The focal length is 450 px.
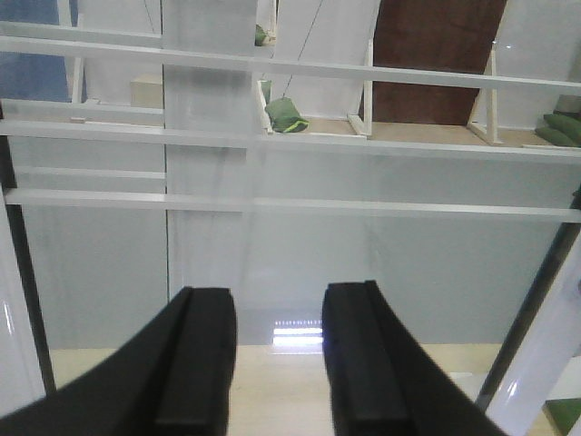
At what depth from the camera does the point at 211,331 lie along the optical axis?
0.095 meters

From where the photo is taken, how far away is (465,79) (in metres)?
0.425

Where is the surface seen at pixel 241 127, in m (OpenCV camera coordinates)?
(-0.039, -0.072, 0.446)

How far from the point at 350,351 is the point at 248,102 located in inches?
14.57

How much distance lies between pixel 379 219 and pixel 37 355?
467mm

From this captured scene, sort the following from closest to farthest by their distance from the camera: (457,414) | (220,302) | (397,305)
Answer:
1. (457,414)
2. (220,302)
3. (397,305)

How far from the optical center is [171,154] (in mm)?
452

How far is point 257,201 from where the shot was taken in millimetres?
479

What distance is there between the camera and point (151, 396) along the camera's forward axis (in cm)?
7.4

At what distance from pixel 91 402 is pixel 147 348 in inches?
0.66

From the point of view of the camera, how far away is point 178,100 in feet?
1.347

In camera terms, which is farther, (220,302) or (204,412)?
(220,302)

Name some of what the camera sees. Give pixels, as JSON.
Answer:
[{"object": "glass", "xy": [290, 246]}]

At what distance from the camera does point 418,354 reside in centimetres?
8.7

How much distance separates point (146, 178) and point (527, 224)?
1.436 feet

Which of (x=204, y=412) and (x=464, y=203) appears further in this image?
(x=464, y=203)

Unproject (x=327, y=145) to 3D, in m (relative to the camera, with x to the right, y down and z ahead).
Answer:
(0.045, -0.054, 0.443)

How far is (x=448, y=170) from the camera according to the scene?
18.24 inches
